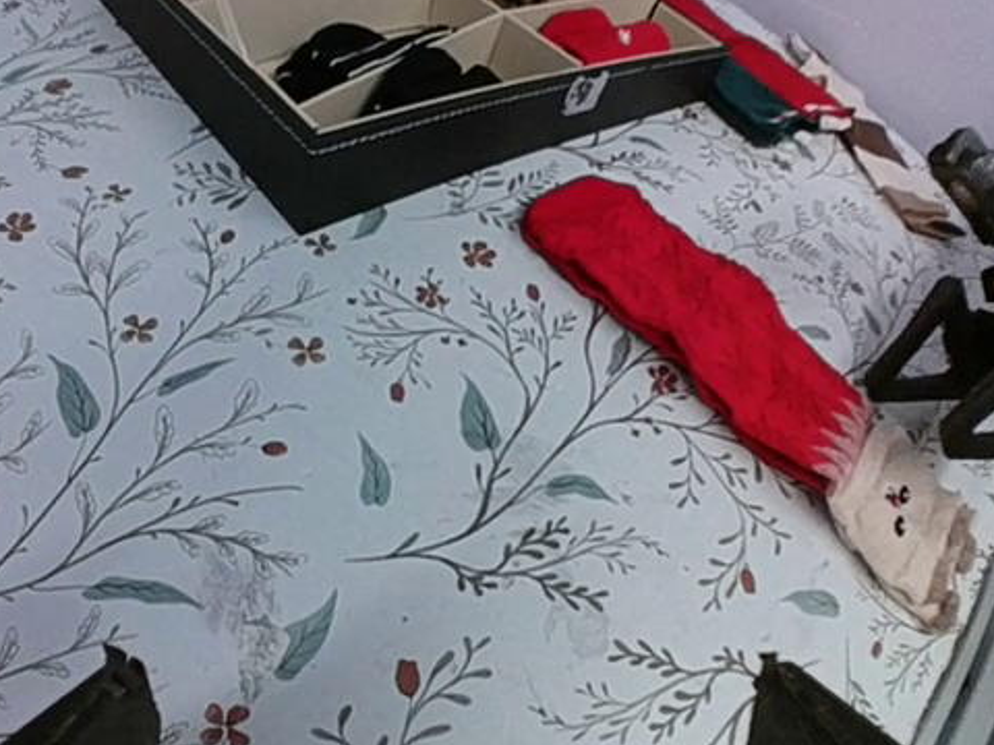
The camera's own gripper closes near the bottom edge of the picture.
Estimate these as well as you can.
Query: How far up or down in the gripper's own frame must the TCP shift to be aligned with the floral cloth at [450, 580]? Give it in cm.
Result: down by 6.8
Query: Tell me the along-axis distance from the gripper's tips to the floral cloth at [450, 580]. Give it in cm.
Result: 9.9
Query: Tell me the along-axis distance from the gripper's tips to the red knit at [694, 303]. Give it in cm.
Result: 21.3
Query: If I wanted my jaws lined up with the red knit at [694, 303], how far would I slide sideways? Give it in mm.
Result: right by 106
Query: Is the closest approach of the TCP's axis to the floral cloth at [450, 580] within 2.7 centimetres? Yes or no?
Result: no
